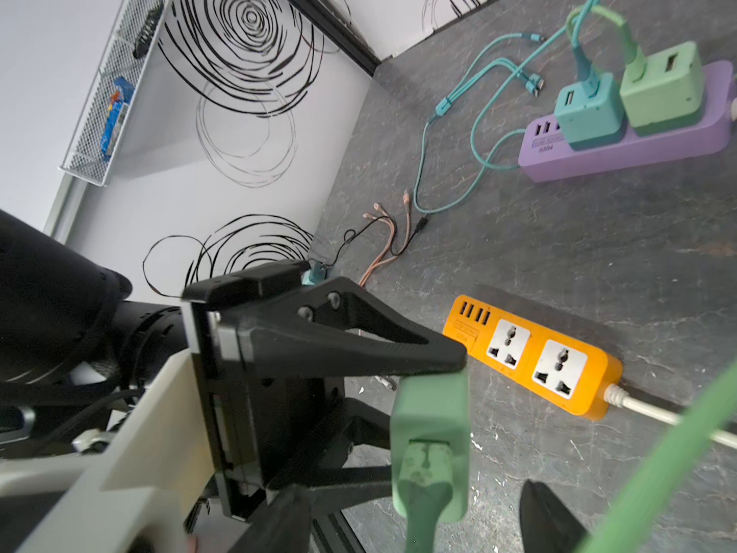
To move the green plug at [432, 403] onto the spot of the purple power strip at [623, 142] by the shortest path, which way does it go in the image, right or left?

right

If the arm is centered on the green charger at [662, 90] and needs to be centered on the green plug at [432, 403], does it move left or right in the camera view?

left

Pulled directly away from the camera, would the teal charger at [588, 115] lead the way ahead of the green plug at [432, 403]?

yes

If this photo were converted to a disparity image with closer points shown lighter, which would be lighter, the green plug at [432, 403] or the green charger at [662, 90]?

the green plug

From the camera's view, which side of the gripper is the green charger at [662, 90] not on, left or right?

left

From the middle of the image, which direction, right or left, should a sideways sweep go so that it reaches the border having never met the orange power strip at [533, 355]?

left

